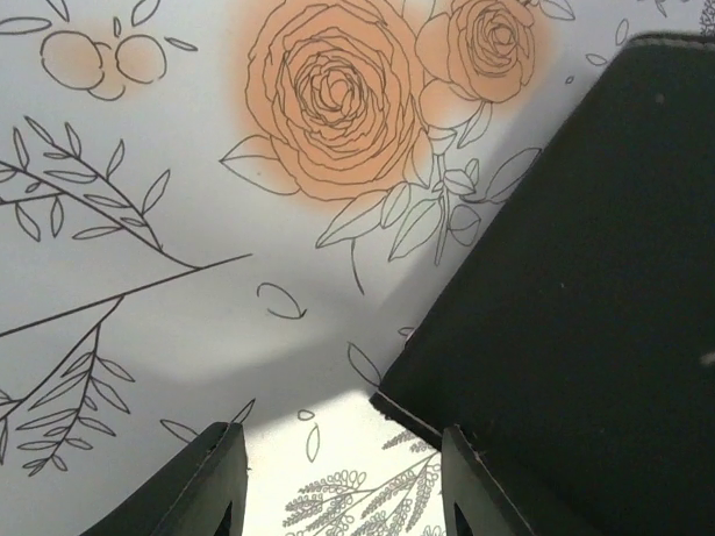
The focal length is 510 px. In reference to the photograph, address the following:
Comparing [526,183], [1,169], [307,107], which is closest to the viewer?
[1,169]

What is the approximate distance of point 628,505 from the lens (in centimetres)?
8.4

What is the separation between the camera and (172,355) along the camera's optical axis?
0.091m

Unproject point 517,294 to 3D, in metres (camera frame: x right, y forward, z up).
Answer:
(0.034, 0.109, -0.006)

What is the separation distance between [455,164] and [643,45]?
5.7 centimetres

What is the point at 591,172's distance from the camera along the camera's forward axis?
115mm

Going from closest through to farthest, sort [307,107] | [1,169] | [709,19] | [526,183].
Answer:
1. [1,169]
2. [307,107]
3. [526,183]
4. [709,19]

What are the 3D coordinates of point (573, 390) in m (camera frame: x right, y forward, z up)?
(0.041, 0.096, -0.023)

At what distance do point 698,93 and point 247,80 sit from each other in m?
0.097

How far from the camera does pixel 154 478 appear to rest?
0.225 feet

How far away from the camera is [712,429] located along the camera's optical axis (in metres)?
0.083

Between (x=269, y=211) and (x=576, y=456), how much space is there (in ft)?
0.237

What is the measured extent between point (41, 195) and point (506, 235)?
93mm

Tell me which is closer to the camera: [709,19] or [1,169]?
[1,169]

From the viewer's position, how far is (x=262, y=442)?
0.101 m

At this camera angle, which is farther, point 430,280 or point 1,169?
point 430,280

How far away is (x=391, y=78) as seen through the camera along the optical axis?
0.347ft

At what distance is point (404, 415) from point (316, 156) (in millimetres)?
57

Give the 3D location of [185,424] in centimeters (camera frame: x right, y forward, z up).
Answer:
(-3.3, 9.4, -3.0)

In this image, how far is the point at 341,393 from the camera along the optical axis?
108 millimetres

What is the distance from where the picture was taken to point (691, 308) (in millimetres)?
95

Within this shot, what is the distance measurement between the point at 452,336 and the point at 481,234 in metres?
0.027

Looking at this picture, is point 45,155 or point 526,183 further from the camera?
point 526,183
